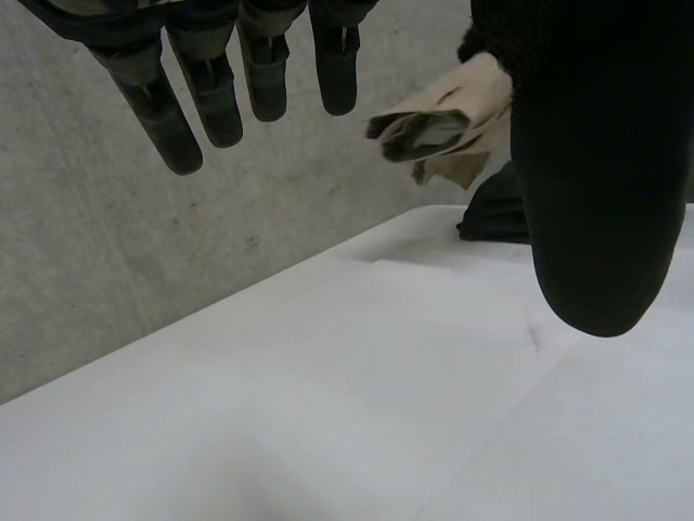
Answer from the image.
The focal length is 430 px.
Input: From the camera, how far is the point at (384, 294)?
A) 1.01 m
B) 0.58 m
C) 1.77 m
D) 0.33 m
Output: B
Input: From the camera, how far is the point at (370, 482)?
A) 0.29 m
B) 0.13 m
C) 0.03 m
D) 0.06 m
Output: A
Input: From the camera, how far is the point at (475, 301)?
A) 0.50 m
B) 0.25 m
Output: A
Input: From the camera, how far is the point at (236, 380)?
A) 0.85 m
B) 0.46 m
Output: B
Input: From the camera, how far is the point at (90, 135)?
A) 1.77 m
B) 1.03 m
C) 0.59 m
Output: C
